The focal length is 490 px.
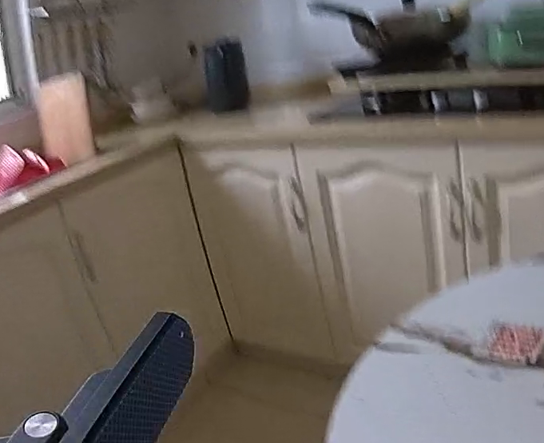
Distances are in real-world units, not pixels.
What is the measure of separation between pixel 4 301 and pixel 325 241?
82.2cm

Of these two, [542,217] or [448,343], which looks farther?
[542,217]

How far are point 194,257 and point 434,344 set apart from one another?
3.943 feet

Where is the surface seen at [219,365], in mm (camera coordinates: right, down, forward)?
(-183, 464, 1614)

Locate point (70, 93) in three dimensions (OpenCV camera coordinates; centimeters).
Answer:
(-59.7, -35.0, 136.8)

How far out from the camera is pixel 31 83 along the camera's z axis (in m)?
1.612

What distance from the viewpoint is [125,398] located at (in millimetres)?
90

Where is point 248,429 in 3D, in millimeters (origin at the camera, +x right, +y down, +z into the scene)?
(-83, 565, 1319)

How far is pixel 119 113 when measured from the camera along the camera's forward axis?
1899mm

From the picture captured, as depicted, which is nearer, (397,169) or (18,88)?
(397,169)

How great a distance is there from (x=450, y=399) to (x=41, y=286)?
1.019 m

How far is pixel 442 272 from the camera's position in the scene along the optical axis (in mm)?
1184

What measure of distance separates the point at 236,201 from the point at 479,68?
0.759 meters

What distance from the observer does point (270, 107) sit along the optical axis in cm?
157.2

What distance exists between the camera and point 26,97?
1.599m

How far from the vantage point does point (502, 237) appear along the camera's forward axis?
1.062m

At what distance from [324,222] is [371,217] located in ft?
0.443

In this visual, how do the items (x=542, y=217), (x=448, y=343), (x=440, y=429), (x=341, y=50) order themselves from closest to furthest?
(x=440, y=429)
(x=448, y=343)
(x=542, y=217)
(x=341, y=50)

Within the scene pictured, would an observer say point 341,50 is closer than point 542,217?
No

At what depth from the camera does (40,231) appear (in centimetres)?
109.7

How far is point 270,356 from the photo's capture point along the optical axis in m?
1.625

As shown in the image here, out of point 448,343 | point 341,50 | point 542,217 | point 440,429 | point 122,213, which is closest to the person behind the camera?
point 440,429

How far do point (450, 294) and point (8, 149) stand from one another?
1232mm
